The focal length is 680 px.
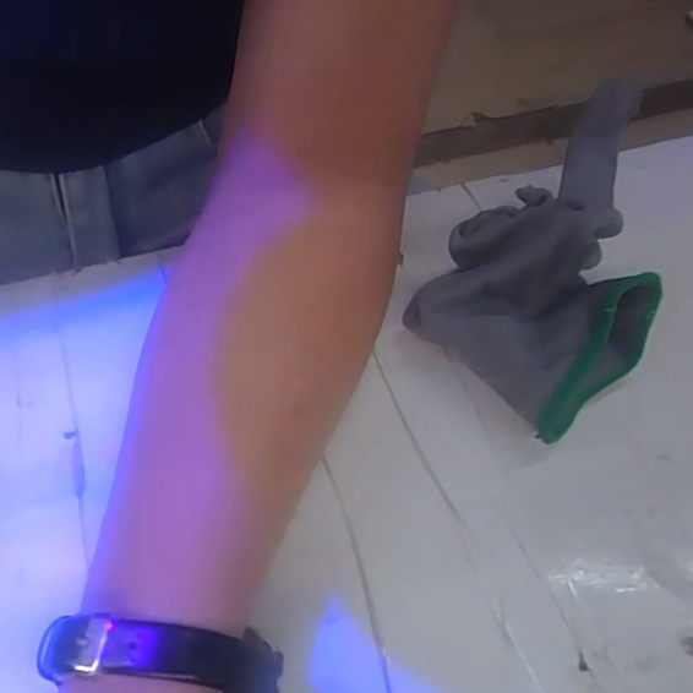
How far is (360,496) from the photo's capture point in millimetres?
231

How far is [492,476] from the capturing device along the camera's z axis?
23.1cm

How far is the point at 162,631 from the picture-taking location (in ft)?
0.518

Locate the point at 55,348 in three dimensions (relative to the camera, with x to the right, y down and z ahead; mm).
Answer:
(-118, 1, 277)

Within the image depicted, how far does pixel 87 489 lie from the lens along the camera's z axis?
23.8 centimetres

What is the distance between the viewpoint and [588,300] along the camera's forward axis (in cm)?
24.6

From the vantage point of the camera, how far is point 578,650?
19.7 cm

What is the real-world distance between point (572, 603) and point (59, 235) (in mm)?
320

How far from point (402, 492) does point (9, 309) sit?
185mm

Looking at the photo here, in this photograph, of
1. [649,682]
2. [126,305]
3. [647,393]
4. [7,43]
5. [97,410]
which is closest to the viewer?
[649,682]

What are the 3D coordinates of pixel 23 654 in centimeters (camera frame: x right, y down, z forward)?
(-9.7, 9.3, 20.6)

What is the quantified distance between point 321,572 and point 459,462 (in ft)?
0.198

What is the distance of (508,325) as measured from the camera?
246mm

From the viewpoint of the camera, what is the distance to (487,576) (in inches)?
8.32

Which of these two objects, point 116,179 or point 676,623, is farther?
point 116,179

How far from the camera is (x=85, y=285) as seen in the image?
0.968 feet

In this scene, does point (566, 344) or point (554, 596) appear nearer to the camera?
point (554, 596)

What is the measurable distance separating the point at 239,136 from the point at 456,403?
12.4 cm

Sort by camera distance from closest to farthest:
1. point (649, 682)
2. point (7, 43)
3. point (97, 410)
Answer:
point (649, 682) → point (97, 410) → point (7, 43)

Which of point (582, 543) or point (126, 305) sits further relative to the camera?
point (126, 305)

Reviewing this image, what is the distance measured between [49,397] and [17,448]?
0.074ft

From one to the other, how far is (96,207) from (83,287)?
0.084 metres

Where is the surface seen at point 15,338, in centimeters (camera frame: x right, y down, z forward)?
(-13.6, -0.3, 28.1)
